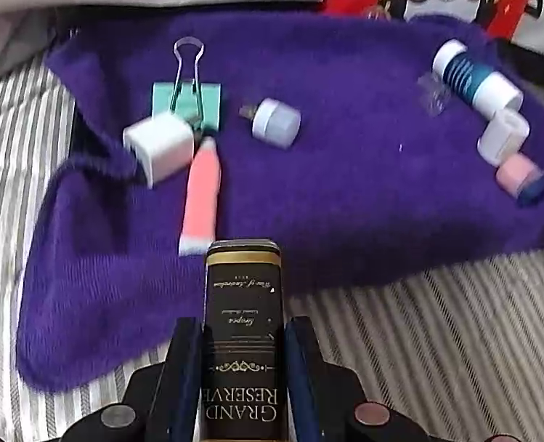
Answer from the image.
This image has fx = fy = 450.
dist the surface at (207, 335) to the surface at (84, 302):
65mm
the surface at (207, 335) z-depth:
119mm
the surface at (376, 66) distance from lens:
339mm
